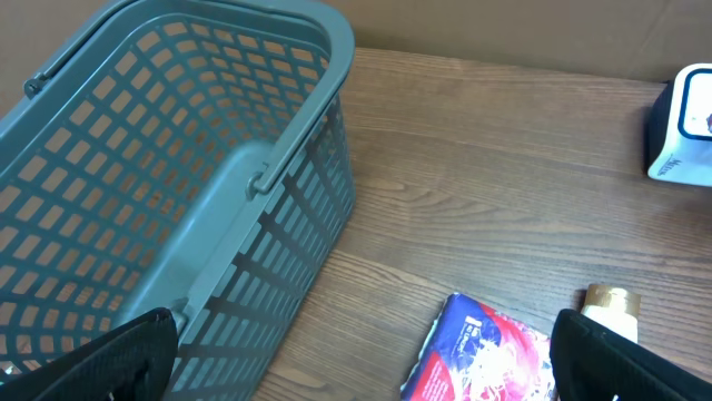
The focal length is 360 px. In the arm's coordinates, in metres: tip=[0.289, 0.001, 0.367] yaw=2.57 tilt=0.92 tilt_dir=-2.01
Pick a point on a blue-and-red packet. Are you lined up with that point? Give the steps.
Blue-and-red packet: pixel (483, 362)
Going straight down, the gripper lands at: (406, 367)
Error right in the image: about 0.079 m
Error up in the image: about 0.002 m
Image right, in the arm's axes = (cos(yaw), sin(yaw)) = (cos(2.57), sin(2.57)) = (-0.841, 0.541)
Image up, in the arm's axes = (-sin(yaw), cos(yaw)) = (-0.541, -0.841)
Move = error right * image right + error up * image up = 0.079 * (-0.841, 0.541) + 0.002 * (-0.541, -0.841) = (-0.068, 0.041) m
Target = tip + move = (0.289, 0.001) + (-0.068, 0.041) = (0.221, 0.042) m
Distance to move = sqrt((-0.068)^2 + 0.041^2) = 0.079 m
Lined up (within 0.02 m)? 0.079 >= 0.02, so no
